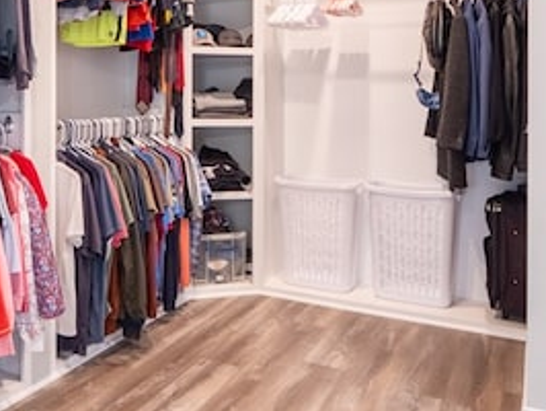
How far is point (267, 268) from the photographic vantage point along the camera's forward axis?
3902 millimetres

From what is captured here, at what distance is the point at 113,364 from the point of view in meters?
2.77

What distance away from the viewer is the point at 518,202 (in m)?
3.47

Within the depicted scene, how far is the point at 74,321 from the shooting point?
2.55 metres

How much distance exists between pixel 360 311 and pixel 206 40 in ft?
5.56

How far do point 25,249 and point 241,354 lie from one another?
1223 mm

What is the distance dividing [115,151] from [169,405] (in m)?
1.11

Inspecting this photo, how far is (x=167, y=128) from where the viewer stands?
11.2 ft

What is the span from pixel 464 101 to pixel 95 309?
1952 millimetres

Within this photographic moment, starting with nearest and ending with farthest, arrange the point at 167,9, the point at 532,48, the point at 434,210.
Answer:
the point at 532,48 < the point at 167,9 < the point at 434,210

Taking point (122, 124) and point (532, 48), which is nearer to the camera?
point (532, 48)

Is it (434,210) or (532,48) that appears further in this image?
(434,210)

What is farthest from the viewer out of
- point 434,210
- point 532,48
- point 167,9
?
point 434,210

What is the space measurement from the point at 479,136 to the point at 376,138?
2.38 ft

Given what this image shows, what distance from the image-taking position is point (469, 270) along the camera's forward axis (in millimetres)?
3820

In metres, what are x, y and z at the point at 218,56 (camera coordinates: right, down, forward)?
(-0.34, -0.92, 3.85)

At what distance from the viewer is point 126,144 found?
3001 millimetres

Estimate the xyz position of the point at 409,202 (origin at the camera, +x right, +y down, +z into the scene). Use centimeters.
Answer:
(68, -4, 365)

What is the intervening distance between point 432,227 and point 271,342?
1084 millimetres

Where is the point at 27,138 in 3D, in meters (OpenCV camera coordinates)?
(-0.93, -0.24, 2.25)

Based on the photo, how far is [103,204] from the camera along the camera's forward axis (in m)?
2.60

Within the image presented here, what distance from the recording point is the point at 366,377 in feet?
9.47
